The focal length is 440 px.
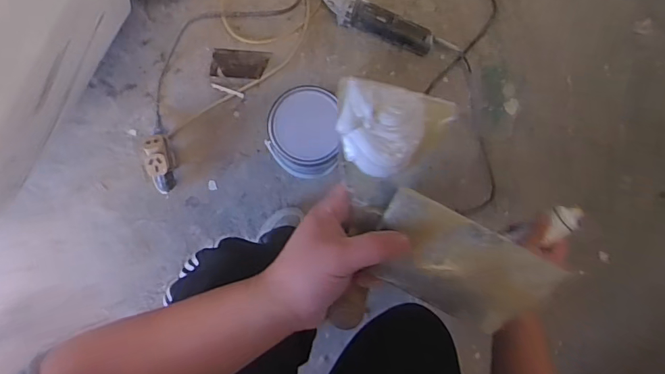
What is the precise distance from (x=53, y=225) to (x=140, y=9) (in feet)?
1.70

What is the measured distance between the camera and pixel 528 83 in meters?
1.11

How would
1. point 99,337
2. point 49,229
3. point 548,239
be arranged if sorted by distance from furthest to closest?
1. point 49,229
2. point 548,239
3. point 99,337

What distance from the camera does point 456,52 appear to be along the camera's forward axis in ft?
3.35

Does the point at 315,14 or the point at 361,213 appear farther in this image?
the point at 315,14

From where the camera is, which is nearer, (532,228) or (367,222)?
(367,222)

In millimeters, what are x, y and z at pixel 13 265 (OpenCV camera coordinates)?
(-679, 168, 939)

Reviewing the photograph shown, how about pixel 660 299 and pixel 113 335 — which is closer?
pixel 113 335

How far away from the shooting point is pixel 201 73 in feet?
3.28

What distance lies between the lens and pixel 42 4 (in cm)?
48.6

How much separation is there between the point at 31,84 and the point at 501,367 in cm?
69.3

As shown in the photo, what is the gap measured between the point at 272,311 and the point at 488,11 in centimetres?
93.0

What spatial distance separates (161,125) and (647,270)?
1144mm

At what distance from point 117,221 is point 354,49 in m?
0.65

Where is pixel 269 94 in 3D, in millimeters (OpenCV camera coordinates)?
(-143, -208, 996)

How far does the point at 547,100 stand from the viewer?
1.07 metres

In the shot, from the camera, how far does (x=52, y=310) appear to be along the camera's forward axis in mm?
943

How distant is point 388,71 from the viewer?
1033mm

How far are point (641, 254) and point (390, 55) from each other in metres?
0.74

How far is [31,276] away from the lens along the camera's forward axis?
3.096 feet

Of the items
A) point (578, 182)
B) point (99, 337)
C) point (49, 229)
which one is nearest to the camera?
point (99, 337)

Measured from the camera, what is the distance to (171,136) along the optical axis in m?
0.98

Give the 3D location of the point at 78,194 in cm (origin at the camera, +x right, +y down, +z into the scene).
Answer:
(-54.6, 1.7, 94.6)
